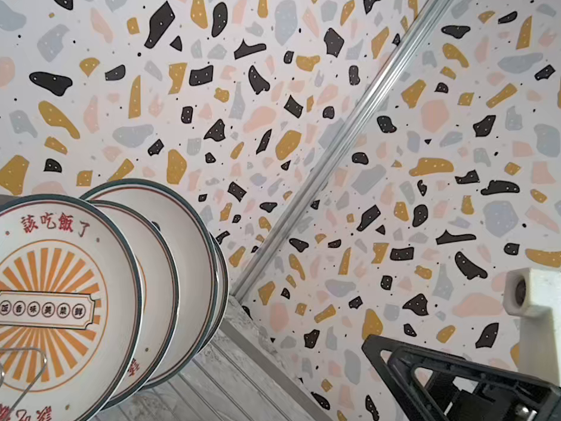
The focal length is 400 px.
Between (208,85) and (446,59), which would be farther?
(446,59)

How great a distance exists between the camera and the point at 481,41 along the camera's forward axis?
873mm

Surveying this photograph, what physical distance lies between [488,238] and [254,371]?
47.5 cm

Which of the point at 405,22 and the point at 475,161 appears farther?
the point at 405,22

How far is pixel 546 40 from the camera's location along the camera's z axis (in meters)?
0.83

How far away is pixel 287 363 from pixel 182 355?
0.53m

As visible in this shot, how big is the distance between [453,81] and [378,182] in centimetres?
22.8

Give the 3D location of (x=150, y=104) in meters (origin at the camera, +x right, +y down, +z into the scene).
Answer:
(-0.201, -0.147, 0.603)

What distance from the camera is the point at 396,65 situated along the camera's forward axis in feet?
3.01

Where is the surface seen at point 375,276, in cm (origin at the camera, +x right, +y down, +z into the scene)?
(18.7, 13.0, 84.4)

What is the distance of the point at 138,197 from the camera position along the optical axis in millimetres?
389

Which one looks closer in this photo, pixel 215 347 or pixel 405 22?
pixel 215 347

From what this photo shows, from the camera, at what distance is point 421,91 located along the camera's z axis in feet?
2.96

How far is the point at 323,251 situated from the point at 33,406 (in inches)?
27.48

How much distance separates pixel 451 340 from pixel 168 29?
2.215ft

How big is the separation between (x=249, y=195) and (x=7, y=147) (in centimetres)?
45.7

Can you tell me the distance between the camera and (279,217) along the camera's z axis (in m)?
0.94

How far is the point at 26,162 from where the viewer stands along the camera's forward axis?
516 mm

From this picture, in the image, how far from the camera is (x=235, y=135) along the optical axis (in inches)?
29.28

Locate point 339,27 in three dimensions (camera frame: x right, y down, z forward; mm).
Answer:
(100, -307, 788)

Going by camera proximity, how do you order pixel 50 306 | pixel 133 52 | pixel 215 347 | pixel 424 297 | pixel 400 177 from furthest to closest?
pixel 400 177
pixel 424 297
pixel 215 347
pixel 133 52
pixel 50 306

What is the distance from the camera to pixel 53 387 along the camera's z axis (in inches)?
10.62

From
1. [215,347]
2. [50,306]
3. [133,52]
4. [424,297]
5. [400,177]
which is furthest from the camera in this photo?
[400,177]
